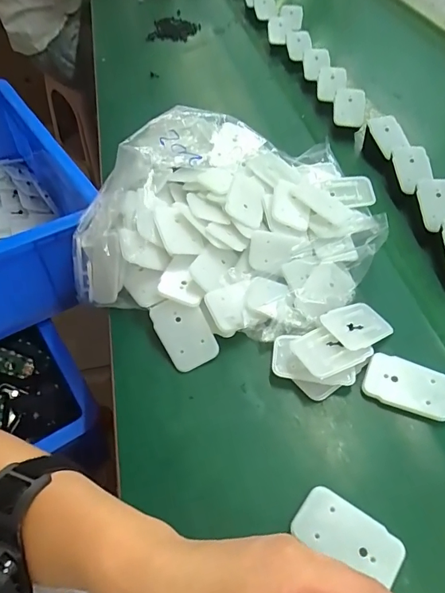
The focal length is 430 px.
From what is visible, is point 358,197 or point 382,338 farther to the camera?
point 358,197

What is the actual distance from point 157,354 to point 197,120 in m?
0.283

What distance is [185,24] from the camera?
768mm

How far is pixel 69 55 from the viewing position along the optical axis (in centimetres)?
103.4

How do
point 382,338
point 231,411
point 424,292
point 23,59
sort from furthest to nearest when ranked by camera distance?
point 23,59
point 424,292
point 382,338
point 231,411

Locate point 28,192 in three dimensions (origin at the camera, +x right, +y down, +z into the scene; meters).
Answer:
(-0.293, -0.157, 0.644)

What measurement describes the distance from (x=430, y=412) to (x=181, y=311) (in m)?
0.224

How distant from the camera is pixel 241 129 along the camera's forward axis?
51.3cm

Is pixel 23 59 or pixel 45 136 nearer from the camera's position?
pixel 45 136

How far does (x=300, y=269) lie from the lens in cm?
42.1

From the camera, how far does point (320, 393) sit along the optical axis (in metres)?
0.355

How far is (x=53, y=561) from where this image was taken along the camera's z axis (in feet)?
0.750

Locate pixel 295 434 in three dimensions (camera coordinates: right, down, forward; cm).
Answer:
(5.8, 10.9, 33.8)

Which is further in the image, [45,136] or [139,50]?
[139,50]

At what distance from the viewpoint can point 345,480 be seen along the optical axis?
1.047 feet

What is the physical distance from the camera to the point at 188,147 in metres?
0.485

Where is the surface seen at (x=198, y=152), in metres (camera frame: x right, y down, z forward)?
(-0.028, -0.165, 0.487)

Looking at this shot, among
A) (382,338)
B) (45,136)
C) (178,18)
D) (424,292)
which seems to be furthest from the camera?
(178,18)

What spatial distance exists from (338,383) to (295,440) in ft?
0.195

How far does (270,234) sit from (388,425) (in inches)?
8.09

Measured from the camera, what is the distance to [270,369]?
36.8cm

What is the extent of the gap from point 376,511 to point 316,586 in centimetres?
13.9

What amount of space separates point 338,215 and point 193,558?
36.1cm
